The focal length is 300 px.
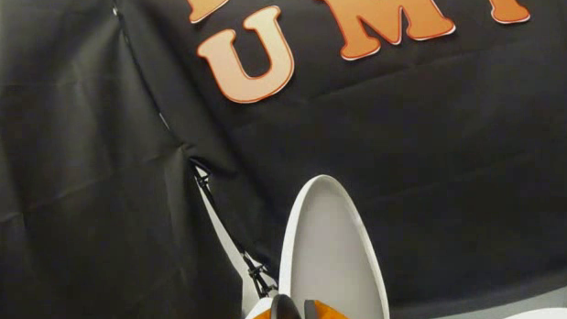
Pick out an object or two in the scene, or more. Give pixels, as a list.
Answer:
- black cloth wall (20,212)
- toilet lid (330,248)

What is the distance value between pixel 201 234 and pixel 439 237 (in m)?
0.93

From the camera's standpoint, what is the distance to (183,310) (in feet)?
2.84

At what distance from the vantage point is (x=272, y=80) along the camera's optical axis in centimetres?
102.7

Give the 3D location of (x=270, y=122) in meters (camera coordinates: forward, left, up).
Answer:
(1.088, 0.047, 0.156)

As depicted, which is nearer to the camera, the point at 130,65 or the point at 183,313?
the point at 183,313

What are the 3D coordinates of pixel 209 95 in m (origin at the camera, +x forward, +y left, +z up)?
(1.170, 0.300, 0.300)

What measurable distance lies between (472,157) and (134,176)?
115.4 centimetres

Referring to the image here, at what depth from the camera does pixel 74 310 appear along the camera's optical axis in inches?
21.54

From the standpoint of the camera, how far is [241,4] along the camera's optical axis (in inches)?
38.72

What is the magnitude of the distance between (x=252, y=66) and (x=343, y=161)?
0.51 m

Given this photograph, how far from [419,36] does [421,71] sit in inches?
5.44

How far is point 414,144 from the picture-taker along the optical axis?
36.31 inches

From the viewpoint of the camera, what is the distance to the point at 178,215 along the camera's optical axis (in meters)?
1.06

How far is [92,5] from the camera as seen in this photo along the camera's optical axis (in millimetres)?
1056

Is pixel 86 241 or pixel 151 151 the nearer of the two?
pixel 86 241

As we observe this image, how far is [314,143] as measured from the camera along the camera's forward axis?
1046 millimetres
